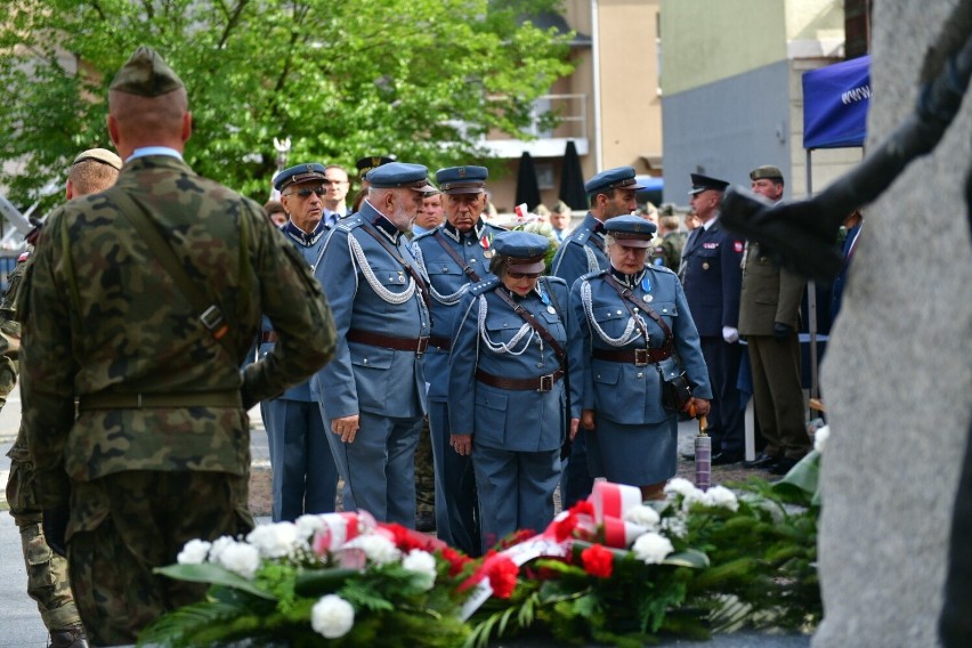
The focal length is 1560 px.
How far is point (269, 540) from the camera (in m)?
3.963
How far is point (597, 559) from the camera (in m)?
4.152
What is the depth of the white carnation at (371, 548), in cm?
400.4
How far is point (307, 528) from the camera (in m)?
4.109
